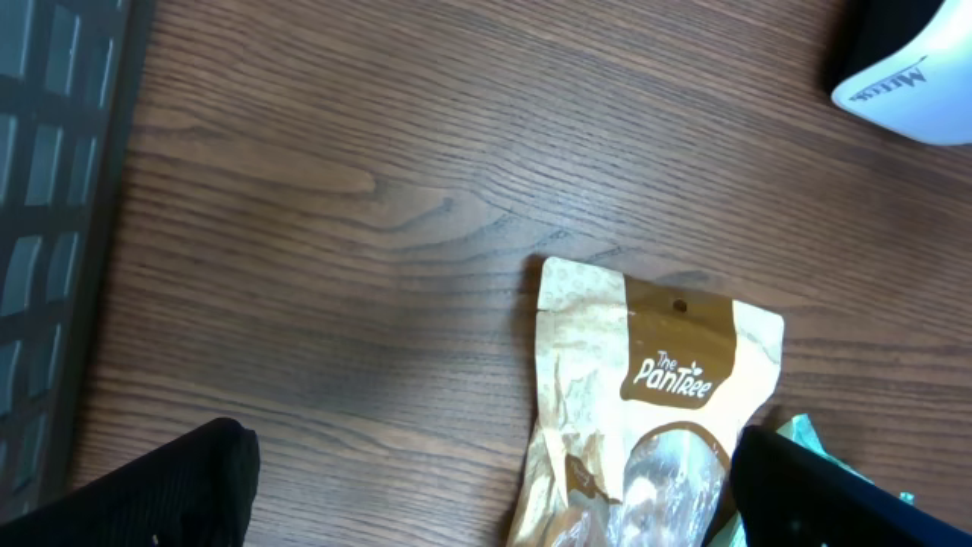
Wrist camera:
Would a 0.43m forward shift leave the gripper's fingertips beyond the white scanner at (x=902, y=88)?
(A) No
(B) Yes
B
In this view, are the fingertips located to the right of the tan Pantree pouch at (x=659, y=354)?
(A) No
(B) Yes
A
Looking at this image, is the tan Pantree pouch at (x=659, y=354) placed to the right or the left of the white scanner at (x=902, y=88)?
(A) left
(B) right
A
